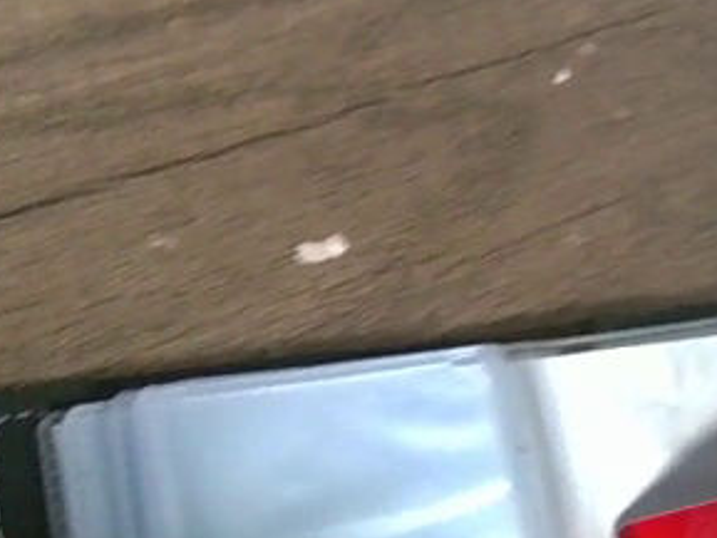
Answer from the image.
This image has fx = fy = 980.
Operator: Is the surface at (360, 209) at less than 40 cm from the camera?
Robot: Yes.
Operator: So how far away from us is the surface at (351, 75) in this picture?
Robot: Around 16.5 cm.
Operator: What's the z-distance of the surface at (460, 457) from the camera?
Robot: Around 13.7 cm.
Operator: Depth estimate for the surface at (494, 122), please.
Robot: Around 17.5 cm.
Operator: Depth reading at the surface at (713, 390)?
Robot: Around 16.7 cm.
Operator: distance from camera to the surface at (621, 350)?
Robot: Around 16.2 cm.
